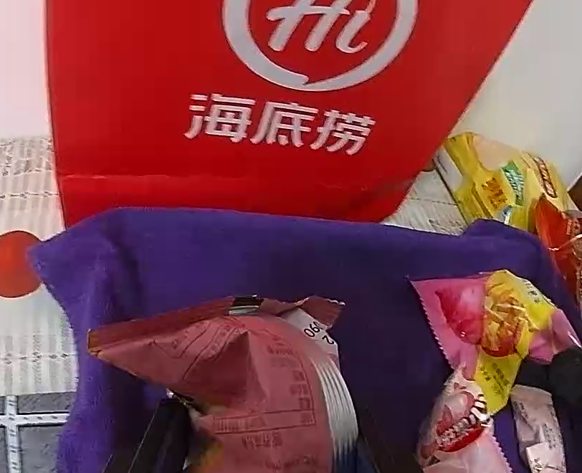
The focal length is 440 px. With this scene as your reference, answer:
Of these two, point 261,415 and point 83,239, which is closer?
point 261,415

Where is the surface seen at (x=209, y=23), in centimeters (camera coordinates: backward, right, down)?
(-16.2, -3.1, -8.8)

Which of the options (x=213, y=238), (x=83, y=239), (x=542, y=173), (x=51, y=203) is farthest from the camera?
(x=542, y=173)

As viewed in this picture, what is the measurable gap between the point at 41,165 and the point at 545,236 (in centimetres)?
40.4

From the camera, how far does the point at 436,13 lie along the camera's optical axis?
0.179m

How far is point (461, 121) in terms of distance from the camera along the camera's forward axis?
1.389ft

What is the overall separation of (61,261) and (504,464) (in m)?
0.234

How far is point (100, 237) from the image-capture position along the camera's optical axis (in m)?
0.199

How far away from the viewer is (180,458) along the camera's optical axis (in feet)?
0.287

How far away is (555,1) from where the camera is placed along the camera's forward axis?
32.1cm

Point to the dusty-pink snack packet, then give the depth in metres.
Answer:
[261, 432], 0.087 metres

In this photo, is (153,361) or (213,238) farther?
(213,238)

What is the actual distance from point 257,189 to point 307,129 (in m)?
0.047

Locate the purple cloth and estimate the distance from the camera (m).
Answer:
[240,259], 0.238 m

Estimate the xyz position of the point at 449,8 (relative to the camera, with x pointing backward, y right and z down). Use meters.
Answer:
(-0.177, 0.074, -0.109)

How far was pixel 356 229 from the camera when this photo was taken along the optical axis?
0.264 meters

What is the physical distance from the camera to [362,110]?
21.9 cm

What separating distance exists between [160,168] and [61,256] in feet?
0.223

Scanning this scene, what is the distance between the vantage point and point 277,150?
0.751ft
